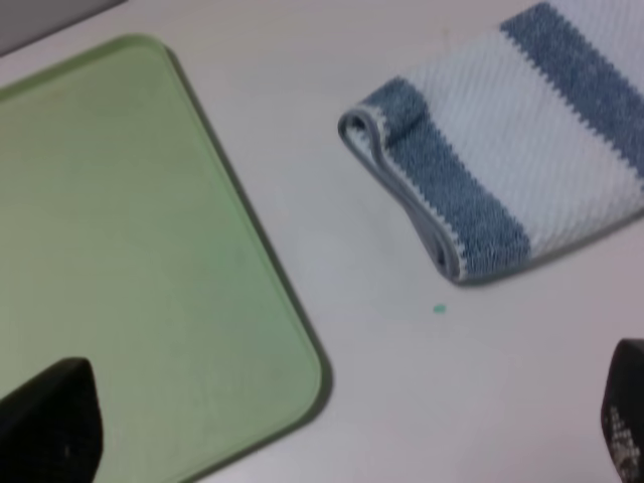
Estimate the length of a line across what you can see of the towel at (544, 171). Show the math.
Actual size: about 17.0 cm
Edges: (477, 40), (581, 242)
Apparent size = sqrt((581 - 477)^2 + (242 - 40)^2) = 227 px
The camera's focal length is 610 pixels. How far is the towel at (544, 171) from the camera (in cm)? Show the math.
Distance = focal length * actual size / apparent size = 610 * 17.0 / 227 = 45.7 cm
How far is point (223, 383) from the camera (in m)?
0.410
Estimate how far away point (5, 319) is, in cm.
44.7
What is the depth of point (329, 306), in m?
0.425
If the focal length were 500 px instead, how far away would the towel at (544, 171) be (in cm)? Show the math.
Distance = focal length * actual size / apparent size = 500 * 17.0 / 227 = 37.4 cm
